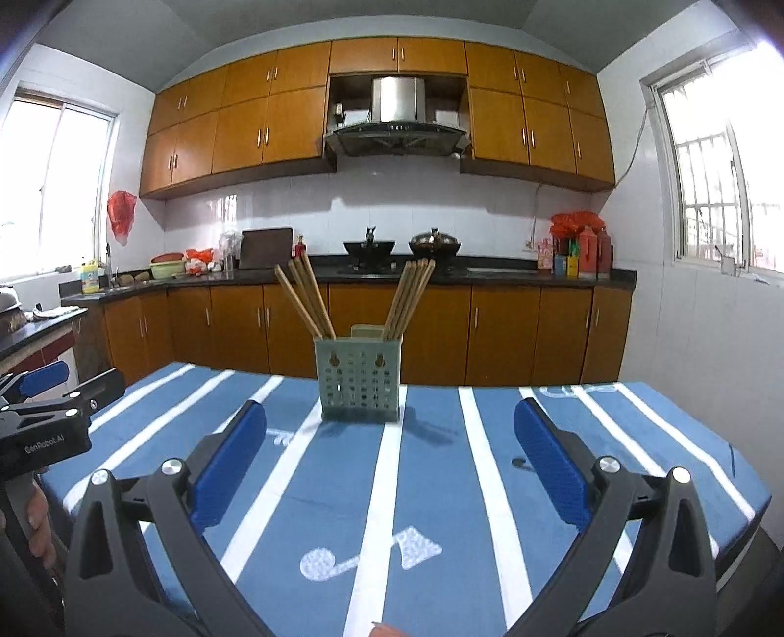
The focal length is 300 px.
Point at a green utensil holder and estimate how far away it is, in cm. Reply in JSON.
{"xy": [357, 368], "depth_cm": 44.7}
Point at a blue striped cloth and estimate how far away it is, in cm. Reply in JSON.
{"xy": [415, 527], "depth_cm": 25.9}
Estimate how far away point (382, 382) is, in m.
0.454
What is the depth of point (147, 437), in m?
0.338
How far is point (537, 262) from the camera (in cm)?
204.2
